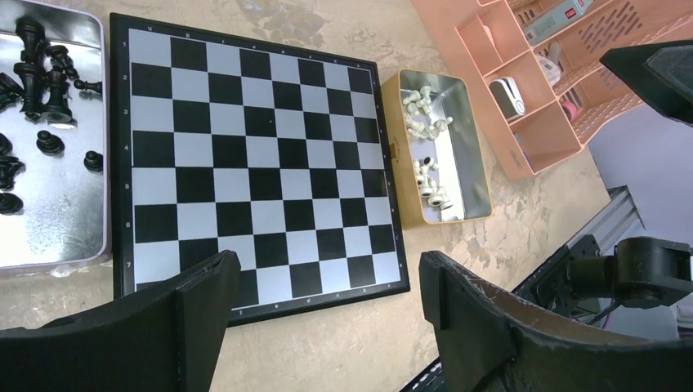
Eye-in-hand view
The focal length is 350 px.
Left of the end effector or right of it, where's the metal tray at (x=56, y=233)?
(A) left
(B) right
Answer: (A) left
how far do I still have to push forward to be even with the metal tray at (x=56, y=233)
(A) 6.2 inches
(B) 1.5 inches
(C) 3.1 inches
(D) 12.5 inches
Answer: (C) 3.1 inches
